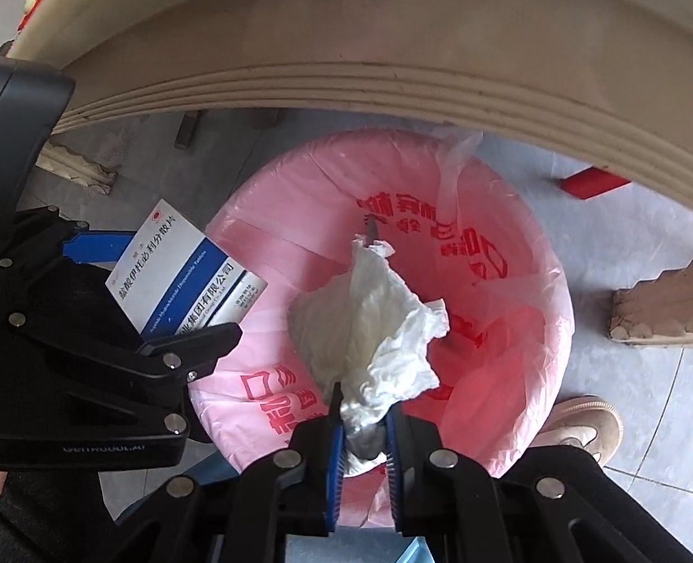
[request] The spot at pixel <212, 128> or the spot at pixel <469, 276>, which one's closer?
[reply] The spot at pixel <469, 276>.
[request] Camera-to-spot at pixel <428, 256> range? Answer in centimeters.
[reply] Approximately 34.9 cm.
[request] What's the distance from my viewpoint to the spot at pixel <255, 493>? Answer in centimeters.
[reply] Approximately 6.1 cm.
[request] Ranking the spot at pixel <435, 261> and the spot at pixel <497, 86> by distance from the camera, which comes out farther?
[reply] The spot at pixel <435, 261>.
[request] The spot at pixel <375, 32> is how far from the camera? Answer in centimeters.
[reply] Approximately 8.6 cm.
[request] Quick check: how far is the spot at pixel <428, 256> from the spot at pixel <497, 86>? Answer in centimeters.
[reply] Approximately 26.6 cm.
